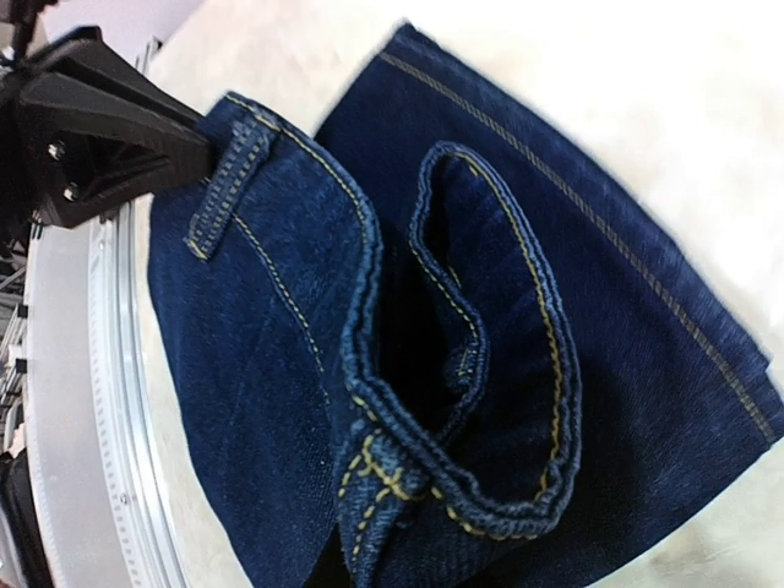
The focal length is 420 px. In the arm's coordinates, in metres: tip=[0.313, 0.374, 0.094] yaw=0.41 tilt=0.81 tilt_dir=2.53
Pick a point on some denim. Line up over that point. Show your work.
Denim: pixel (679, 410)
Spot straight below the gripper: (493, 455)
Error right in the image ≈ 0.075 m
Error up in the image ≈ 0.014 m
Image right, in the arm's axes = (cos(yaw), sin(yaw)) = (cos(0.41), sin(0.41)) = (0.917, 0.399)
Image up, in the arm's axes = (-sin(yaw), cos(yaw)) = (-0.399, 0.917)
Move = error right × image right + error up × image up = 0.075 × (0.917, 0.399) + 0.014 × (-0.399, 0.917) = (0.063, 0.043) m
Goal = tip + move = (0.313, 0.374) + (0.063, 0.043) = (0.376, 0.417) m
Distance to move = √(0.063² + 0.043²) = 0.076 m
Lined up before the move (within 0.02 m)? 0.076 ≥ 0.02, so no
